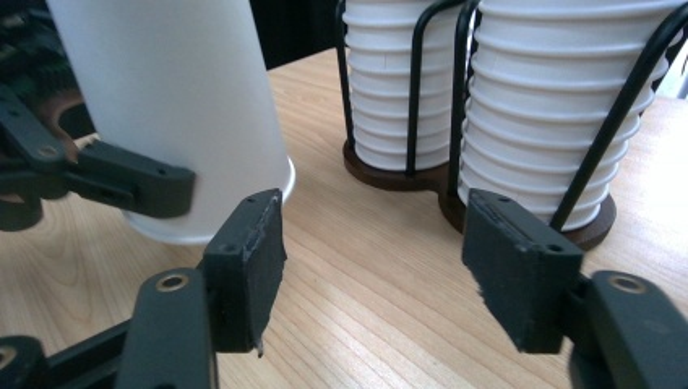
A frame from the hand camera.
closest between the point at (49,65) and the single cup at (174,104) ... single cup at (174,104)
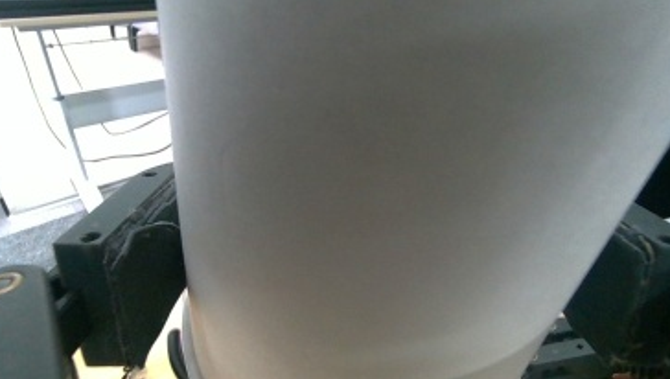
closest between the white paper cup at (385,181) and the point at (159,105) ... white paper cup at (385,181)
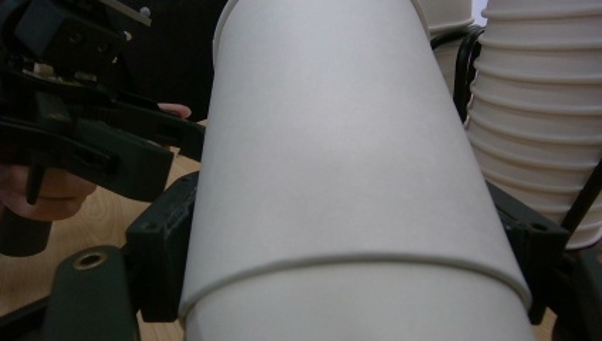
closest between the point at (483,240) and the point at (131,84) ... point at (483,240)
